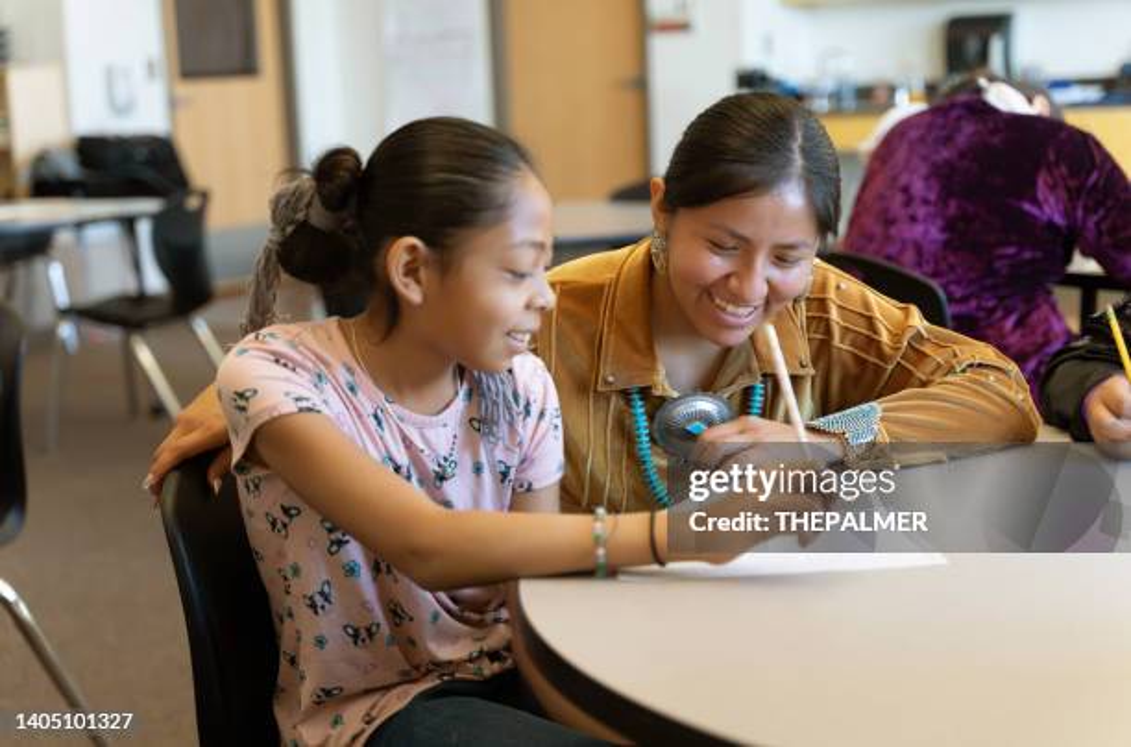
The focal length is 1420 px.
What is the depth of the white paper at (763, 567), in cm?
102.0
